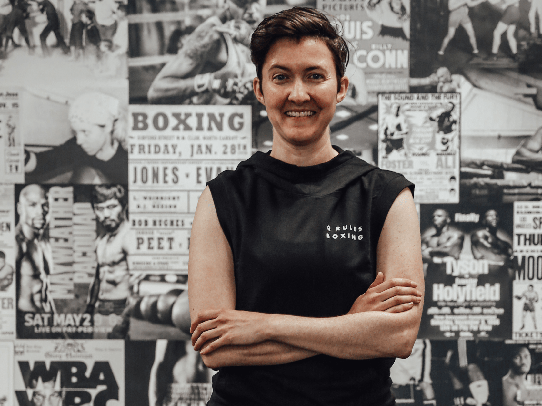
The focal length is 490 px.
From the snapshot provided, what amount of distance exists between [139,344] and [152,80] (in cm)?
107

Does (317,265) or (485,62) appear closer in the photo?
(317,265)

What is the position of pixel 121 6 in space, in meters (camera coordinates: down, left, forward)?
(-0.79, 0.60, 1.98)

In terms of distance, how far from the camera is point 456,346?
1.93m

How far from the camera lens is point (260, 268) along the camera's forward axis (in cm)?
112

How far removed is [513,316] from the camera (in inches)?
76.0

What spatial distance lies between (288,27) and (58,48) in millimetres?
1268

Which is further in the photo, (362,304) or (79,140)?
(79,140)

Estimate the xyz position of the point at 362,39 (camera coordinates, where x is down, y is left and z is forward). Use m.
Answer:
(-0.66, -0.37, 1.94)

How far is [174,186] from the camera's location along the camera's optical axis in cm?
200

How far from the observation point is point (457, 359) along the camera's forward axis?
6.34 feet

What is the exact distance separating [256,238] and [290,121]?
0.94 feet

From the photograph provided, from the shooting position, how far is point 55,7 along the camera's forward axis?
2.00 m

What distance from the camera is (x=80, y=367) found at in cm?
202

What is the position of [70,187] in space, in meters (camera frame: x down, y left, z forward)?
(-0.06, 0.81, 2.02)

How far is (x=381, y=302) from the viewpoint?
111 cm

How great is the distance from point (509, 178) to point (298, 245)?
1226mm

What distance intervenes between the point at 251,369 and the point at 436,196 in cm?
115

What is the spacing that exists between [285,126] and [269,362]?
1.79 feet

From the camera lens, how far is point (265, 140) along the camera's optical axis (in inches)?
77.3
